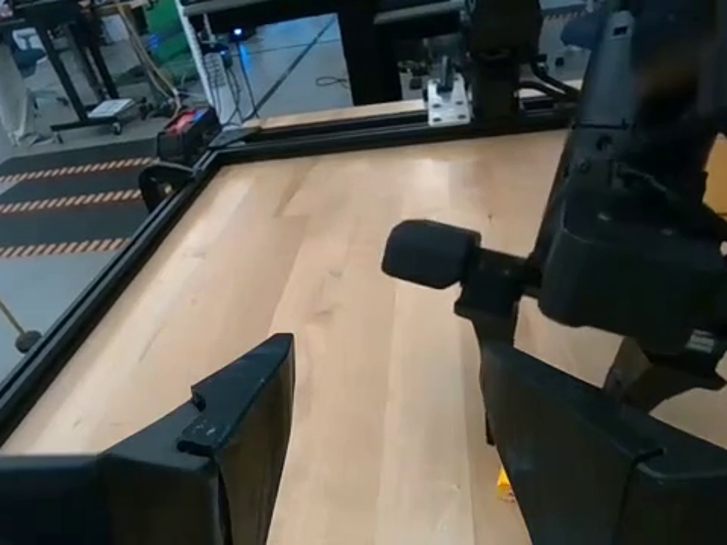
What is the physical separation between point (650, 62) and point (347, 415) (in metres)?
0.229

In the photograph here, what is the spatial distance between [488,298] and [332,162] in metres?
0.423

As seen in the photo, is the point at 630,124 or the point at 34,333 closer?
the point at 630,124

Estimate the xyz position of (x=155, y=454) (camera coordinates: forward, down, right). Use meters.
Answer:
(0.058, 0.022, -0.025)

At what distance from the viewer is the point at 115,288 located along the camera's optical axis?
435 millimetres

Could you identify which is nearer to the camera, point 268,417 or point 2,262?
point 268,417

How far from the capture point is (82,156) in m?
3.474

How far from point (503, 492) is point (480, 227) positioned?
0.823ft

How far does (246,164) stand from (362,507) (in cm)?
50.3

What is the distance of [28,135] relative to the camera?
3824 mm

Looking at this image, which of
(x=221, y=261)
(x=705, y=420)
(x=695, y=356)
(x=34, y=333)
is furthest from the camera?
(x=34, y=333)

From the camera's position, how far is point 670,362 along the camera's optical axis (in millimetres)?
198

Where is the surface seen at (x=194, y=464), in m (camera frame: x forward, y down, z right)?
(0.056, 0.022, -0.020)

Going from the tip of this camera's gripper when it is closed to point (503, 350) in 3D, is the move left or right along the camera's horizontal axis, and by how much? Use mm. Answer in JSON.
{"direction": "right", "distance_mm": 20}

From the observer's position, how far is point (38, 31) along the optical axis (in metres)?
3.347

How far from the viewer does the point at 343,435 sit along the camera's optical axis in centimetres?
28.3

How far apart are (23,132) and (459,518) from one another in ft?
14.870

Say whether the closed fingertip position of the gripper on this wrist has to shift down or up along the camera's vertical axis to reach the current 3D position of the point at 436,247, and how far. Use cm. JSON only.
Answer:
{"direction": "up", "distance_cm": 3.2}

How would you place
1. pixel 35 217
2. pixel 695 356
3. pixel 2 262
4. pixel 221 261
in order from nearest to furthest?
pixel 695 356 < pixel 221 261 < pixel 2 262 < pixel 35 217

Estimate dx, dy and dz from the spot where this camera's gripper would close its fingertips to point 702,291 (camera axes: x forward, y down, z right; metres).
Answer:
(0.037, -0.015, 0.092)

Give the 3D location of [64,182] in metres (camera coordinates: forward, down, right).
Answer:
(3.103, -0.579, -1.924)

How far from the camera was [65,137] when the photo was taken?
392.5cm

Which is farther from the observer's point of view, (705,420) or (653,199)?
(705,420)

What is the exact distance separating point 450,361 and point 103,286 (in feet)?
1.007

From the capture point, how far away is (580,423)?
7.0cm

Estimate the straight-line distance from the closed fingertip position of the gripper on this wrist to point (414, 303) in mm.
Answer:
261

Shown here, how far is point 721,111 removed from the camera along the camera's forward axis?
12.1 centimetres
